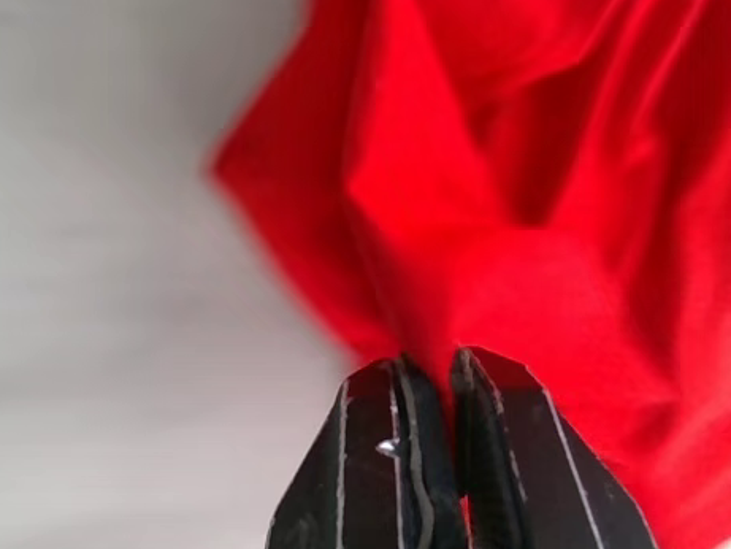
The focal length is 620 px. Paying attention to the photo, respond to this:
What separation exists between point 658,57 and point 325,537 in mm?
140

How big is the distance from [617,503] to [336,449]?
30 mm

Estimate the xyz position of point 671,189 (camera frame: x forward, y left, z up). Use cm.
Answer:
(16.4, -8.2, 2.3)

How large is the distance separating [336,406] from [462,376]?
0.02 m

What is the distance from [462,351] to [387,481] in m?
0.03

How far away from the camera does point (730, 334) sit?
17.8cm

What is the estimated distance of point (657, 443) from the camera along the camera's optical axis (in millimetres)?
173

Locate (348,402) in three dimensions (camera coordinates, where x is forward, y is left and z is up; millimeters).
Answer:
(76, 2, -16)

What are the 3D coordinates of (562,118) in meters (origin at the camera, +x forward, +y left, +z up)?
(0.141, -0.044, 0.035)

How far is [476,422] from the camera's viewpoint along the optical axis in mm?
75

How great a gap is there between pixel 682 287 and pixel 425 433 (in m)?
0.12

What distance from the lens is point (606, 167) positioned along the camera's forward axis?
0.15m

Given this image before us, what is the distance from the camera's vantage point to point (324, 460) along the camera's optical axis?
6.7 cm

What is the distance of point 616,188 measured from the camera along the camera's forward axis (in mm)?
159

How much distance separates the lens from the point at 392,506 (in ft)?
0.20

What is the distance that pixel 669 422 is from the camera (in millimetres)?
172

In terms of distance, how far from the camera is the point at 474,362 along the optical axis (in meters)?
0.08

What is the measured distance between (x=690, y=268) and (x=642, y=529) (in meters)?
0.13
